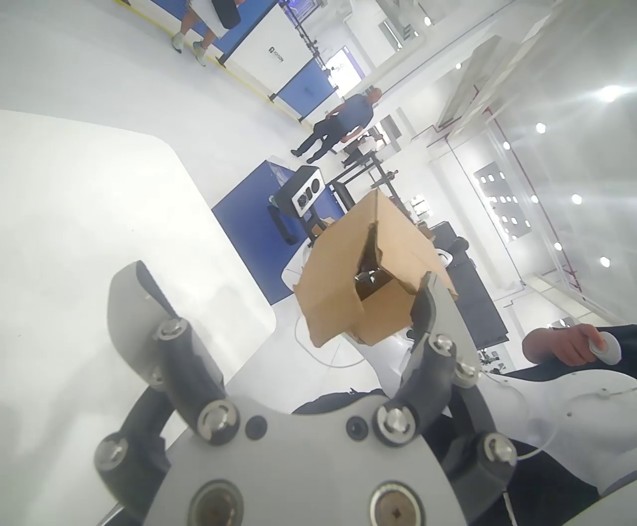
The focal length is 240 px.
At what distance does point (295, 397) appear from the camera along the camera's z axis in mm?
1489

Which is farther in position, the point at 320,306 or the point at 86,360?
the point at 86,360

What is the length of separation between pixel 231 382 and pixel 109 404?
3.347ft

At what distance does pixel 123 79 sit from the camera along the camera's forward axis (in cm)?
158.1

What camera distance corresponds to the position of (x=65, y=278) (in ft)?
1.05

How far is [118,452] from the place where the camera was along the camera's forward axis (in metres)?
0.06

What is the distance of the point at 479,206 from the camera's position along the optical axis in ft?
20.43

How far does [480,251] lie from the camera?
6.33m

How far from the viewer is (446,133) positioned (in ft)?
21.23

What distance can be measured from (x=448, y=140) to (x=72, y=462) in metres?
8.31

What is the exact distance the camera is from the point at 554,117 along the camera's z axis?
4506 mm

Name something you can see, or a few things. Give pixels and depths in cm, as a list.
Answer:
- carton (339,279): 14.3 cm

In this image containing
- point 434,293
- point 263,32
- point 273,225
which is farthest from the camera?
point 263,32

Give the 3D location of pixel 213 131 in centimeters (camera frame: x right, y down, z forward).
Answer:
(-91.2, -124.5, 222.2)

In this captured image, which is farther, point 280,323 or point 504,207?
point 504,207

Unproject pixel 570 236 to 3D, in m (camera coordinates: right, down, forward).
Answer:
(6.240, -0.625, 5.247)

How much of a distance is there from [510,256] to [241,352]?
7.84 metres

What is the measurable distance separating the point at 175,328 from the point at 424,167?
308.60 inches
